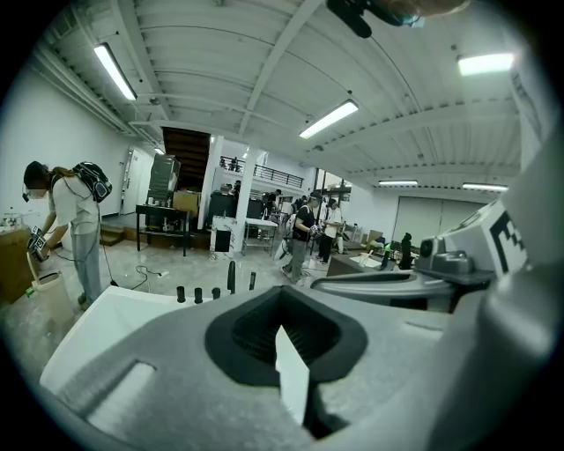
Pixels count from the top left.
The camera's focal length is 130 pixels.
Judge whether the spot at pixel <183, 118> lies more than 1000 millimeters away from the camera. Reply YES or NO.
YES.
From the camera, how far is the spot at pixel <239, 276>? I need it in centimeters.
204.5
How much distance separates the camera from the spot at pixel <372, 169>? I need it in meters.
3.444
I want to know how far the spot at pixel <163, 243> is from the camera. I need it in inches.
88.6
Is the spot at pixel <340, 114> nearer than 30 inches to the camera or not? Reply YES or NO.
NO.
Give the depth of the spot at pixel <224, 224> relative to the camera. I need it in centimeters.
232.8
